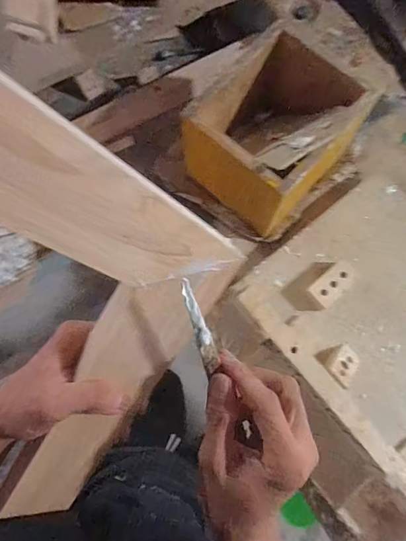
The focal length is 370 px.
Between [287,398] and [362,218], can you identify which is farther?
[362,218]

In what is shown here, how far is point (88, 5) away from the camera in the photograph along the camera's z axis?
569 mm

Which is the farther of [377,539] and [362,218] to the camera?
[362,218]

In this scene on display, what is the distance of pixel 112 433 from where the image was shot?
279mm

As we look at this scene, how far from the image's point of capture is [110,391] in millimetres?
240

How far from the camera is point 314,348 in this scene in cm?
53.0

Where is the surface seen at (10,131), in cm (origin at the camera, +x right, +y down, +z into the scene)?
(-8.4, -6.1, 16.1)

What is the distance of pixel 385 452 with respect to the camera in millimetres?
450

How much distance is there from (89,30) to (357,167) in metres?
0.497

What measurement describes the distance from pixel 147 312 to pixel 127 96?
527 mm

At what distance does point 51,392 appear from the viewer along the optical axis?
231mm

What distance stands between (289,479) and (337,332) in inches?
14.28

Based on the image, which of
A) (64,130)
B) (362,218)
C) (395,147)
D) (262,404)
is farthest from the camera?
(395,147)

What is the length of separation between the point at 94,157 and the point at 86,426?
0.193 meters

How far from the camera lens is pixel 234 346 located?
21.57 inches

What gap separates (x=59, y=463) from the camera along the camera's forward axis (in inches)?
10.82

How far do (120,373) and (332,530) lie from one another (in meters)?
0.477

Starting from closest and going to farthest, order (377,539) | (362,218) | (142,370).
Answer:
(142,370)
(377,539)
(362,218)

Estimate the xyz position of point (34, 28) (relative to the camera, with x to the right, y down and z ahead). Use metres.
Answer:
(-0.223, -0.320, 0.488)

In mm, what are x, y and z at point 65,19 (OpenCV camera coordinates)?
(-211, -384, 564)

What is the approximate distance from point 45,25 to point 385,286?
2.005 ft

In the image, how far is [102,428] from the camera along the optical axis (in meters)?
0.273

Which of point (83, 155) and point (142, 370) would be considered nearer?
point (83, 155)
